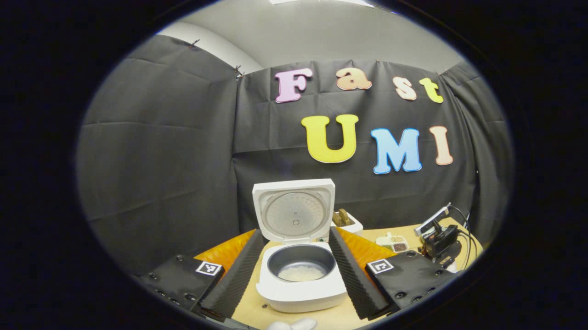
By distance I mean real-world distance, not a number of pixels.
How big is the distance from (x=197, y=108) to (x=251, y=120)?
42.8 centimetres

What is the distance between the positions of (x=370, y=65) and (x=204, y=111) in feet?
4.183

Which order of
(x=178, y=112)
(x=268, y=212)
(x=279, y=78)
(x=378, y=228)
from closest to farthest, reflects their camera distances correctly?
1. (x=268, y=212)
2. (x=178, y=112)
3. (x=378, y=228)
4. (x=279, y=78)

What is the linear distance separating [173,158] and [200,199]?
30.9cm

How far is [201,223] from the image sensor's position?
26.44 inches

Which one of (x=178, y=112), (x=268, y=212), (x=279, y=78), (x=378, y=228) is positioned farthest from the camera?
(x=279, y=78)

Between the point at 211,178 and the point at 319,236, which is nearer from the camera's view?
the point at 319,236

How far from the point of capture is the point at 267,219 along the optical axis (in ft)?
1.495

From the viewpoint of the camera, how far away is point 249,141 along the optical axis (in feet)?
3.348

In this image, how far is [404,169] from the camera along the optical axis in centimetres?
75.4

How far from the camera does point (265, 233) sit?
0.466m

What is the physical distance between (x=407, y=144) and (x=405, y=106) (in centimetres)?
32.0

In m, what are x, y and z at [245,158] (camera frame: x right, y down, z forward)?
(-0.347, -0.065, 1.017)

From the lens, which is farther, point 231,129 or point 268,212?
point 231,129

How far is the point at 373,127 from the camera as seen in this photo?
2.635 ft

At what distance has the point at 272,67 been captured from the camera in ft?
3.382

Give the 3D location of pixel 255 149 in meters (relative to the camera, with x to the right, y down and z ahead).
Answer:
(-0.275, -0.134, 1.007)

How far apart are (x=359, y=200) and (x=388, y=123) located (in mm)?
599

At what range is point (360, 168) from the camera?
837mm

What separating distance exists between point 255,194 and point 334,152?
61.4 centimetres

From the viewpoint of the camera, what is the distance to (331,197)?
440mm

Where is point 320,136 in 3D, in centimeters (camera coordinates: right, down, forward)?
(16.8, -21.4, 89.0)
